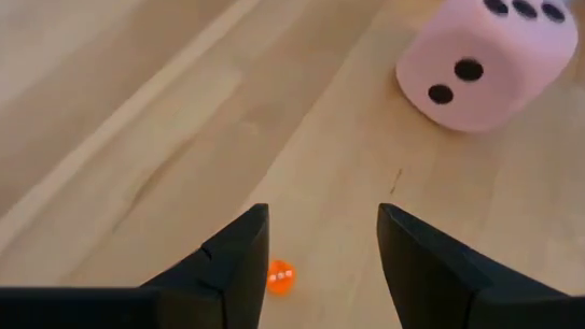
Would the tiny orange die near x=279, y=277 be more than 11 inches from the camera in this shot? No.
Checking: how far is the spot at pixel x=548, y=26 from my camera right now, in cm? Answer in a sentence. The estimated depth of the spot at pixel x=548, y=26 from the camera is 20.7 centimetres.
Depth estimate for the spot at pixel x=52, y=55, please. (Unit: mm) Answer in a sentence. The camera sees the spot at pixel x=52, y=55 at a depth of 203 millimetres.
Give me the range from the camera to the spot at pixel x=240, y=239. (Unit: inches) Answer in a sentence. The distance from the camera to the spot at pixel x=240, y=239 is 3.2 inches.
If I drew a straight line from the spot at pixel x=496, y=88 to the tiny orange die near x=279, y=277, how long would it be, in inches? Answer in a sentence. Measured in 3D, the distance from the spot at pixel x=496, y=88 to the tiny orange die near x=279, y=277 is 6.8 inches.
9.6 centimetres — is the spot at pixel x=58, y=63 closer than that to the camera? No.
